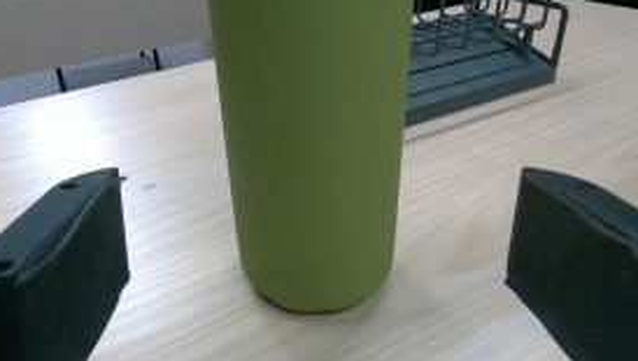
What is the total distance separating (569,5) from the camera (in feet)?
2.32

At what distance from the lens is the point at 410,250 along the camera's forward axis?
0.858ft

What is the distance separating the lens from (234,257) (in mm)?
257

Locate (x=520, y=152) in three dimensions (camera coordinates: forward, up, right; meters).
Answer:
(0.346, 0.019, 0.133)

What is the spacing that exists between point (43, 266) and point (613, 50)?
1.910 ft

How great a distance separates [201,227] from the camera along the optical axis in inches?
10.95

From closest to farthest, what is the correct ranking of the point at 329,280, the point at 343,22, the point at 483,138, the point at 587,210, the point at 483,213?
1. the point at 587,210
2. the point at 343,22
3. the point at 329,280
4. the point at 483,213
5. the point at 483,138

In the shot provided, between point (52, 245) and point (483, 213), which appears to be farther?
point (483, 213)

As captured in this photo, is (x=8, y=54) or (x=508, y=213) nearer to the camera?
(x=508, y=213)

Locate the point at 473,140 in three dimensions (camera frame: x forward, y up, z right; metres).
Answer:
(0.362, 0.028, 0.107)

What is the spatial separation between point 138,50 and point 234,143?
1513mm

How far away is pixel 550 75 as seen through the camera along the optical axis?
1.427 ft

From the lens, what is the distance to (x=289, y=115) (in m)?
0.17

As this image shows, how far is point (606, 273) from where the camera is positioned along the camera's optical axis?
7.9 centimetres

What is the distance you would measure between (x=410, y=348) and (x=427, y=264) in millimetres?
53

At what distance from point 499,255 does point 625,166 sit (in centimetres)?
13.2

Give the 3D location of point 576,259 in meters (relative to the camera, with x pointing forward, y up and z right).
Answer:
(0.085, -0.013, 0.041)

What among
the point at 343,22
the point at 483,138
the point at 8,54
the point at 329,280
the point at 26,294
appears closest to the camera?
the point at 26,294

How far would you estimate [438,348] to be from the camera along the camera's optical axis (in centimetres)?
21.0

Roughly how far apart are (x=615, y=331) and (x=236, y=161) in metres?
0.14

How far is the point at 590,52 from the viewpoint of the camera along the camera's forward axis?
20.49 inches

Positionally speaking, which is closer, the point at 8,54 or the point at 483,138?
the point at 483,138

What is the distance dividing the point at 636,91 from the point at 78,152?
1.459 ft
